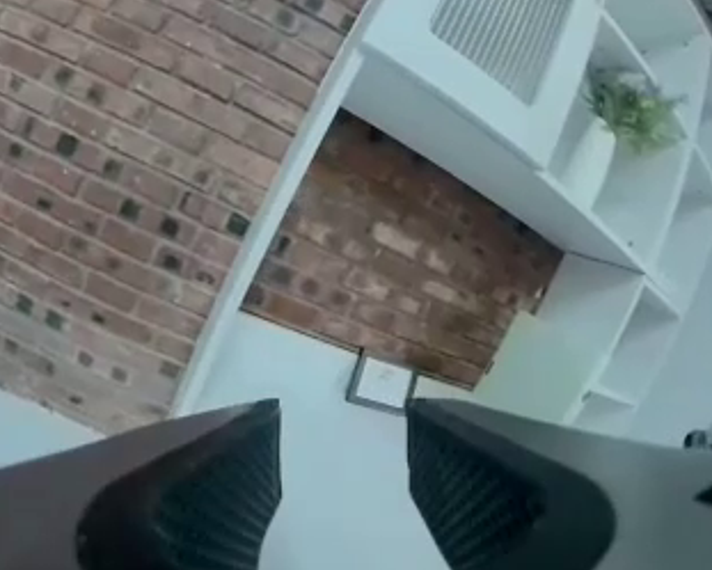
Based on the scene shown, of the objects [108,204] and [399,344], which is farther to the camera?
[399,344]

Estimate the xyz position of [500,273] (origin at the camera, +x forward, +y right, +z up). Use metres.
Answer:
(0.883, 0.380, 0.023)

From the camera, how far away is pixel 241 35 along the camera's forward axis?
54.3 centimetres

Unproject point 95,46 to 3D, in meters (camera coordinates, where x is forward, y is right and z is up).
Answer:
(0.470, -0.512, 0.444)

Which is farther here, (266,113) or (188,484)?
(266,113)

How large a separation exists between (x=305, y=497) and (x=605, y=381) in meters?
0.835

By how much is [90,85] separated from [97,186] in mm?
202

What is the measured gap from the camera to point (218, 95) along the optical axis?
1.874ft

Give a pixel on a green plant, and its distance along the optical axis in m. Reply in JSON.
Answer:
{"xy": [630, 111], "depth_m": 0.489}

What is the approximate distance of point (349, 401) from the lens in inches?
28.12

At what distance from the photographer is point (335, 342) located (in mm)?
810

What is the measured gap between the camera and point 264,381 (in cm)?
67.9

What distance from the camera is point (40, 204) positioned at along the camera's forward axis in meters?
0.537

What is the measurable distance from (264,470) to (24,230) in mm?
807

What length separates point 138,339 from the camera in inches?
26.86

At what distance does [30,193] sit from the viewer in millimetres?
523

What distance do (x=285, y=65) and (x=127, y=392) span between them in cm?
80.2

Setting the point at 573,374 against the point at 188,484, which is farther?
the point at 573,374
